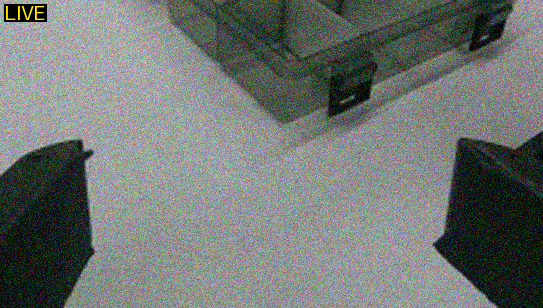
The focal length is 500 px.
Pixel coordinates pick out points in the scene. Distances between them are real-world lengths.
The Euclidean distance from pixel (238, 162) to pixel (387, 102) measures 97 mm.
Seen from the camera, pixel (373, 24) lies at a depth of 308 mm.
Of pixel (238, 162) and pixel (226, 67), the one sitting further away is pixel (226, 67).
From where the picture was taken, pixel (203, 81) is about 285 mm away.
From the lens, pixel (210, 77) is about 288 mm away.
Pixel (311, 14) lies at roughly 277 mm from the camera.
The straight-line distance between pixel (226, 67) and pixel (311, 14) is 57 mm.
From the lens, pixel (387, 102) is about 285 mm away.
